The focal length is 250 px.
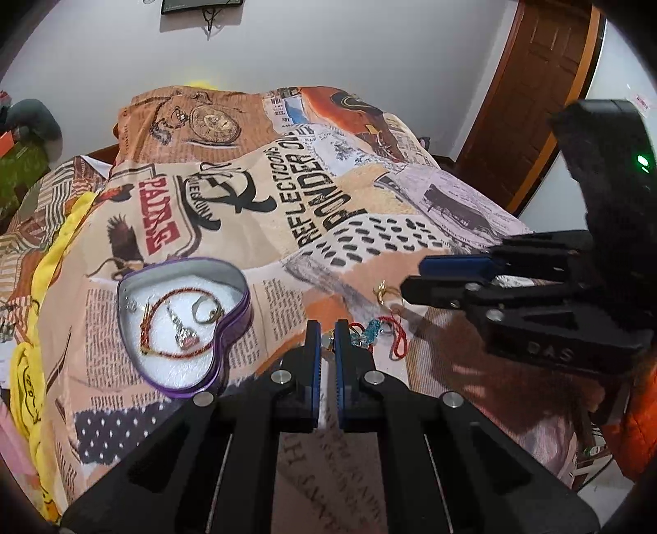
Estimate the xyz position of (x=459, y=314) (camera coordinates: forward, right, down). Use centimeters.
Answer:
(16.9, 9.7, 3.7)

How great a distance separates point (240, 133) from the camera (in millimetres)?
498

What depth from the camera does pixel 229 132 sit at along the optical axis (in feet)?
1.582

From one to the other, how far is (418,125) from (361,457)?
2.068 meters

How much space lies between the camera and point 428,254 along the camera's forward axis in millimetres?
211

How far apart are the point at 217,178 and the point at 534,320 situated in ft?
1.076

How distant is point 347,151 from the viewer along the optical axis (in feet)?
1.142

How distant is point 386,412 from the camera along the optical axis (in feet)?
0.205

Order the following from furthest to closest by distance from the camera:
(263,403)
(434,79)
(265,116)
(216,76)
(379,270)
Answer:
(434,79) → (216,76) → (265,116) → (379,270) → (263,403)

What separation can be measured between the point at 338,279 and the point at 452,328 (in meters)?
0.089

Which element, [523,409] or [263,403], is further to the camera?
[523,409]

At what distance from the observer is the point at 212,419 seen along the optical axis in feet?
0.190

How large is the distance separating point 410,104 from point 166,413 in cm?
197.8

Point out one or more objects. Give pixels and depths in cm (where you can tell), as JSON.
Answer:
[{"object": "red cord bracelet", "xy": [164, 325]}, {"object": "printed patchwork blanket", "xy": [288, 185], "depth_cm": 28.6}, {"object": "brown door", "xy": [534, 82]}, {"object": "purple heart-shaped tin", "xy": [238, 325], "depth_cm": 16.1}]

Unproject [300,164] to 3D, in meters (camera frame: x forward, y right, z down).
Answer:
(0.331, -0.040, -0.140)

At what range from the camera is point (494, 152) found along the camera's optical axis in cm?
155.4

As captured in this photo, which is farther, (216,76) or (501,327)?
(216,76)

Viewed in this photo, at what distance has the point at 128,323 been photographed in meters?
0.127
